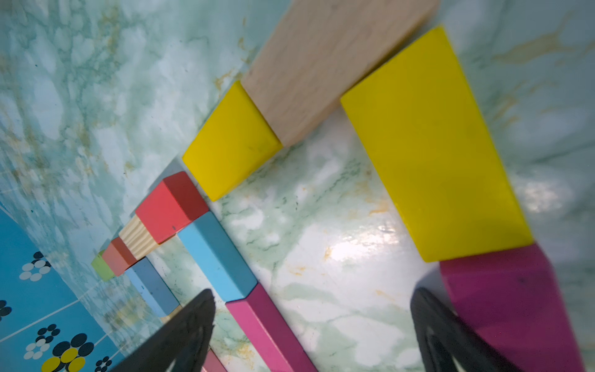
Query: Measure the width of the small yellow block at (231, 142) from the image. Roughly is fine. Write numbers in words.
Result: three centimetres
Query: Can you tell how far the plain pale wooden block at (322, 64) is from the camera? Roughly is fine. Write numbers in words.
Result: seven centimetres
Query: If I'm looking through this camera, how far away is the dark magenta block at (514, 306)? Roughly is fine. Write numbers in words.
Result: six centimetres
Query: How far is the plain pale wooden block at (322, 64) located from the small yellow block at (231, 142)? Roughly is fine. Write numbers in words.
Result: five centimetres
